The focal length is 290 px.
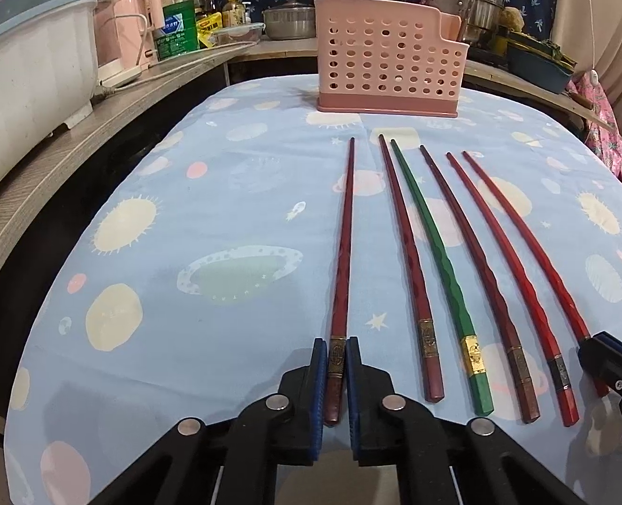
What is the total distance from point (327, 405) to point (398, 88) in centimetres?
33.9

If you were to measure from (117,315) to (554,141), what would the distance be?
0.551 metres

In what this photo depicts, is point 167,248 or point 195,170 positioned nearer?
point 167,248

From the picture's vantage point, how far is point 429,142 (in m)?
0.260

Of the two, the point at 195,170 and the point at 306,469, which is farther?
the point at 195,170

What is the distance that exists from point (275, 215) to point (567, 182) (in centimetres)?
31.1

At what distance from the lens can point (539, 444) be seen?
80 mm

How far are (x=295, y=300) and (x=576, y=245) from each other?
224 mm

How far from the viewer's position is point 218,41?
0.653 metres

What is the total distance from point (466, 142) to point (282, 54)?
1.600 ft

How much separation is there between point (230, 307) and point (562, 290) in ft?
0.671

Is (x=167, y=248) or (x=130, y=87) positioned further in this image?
(x=130, y=87)

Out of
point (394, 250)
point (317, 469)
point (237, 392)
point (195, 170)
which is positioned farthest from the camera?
point (195, 170)

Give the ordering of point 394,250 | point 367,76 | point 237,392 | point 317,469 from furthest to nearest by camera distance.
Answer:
point 367,76 > point 394,250 > point 237,392 > point 317,469

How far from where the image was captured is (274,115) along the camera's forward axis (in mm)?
319

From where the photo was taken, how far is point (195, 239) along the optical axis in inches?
7.22

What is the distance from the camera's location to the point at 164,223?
7.77 inches

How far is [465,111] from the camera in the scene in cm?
34.0

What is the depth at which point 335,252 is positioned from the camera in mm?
168

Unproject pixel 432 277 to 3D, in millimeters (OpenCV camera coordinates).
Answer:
(68, 13, 151)

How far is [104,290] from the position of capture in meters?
0.159

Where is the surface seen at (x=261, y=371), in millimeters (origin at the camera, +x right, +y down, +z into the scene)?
(-24, 54, 123)

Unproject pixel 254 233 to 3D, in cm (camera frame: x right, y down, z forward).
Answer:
(-3.7, -1.3, 18.3)
